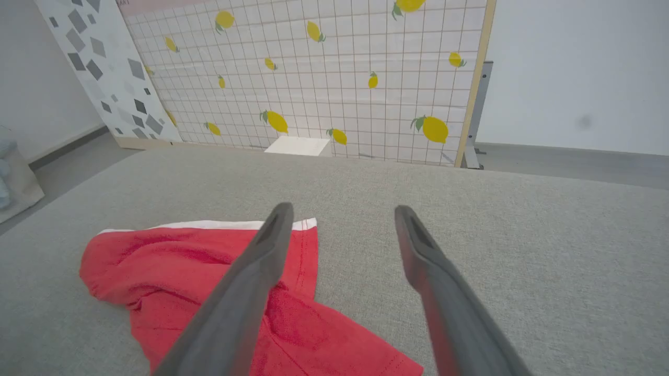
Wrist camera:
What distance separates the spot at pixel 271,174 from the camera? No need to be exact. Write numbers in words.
Four hundred ten millimetres
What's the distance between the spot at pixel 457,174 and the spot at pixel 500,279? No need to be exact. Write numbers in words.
One hundred seventy-six millimetres
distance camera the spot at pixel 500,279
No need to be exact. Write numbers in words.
Two hundred twenty-five millimetres
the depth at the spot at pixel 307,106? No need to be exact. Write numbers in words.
Nine hundred twenty-seven millimetres
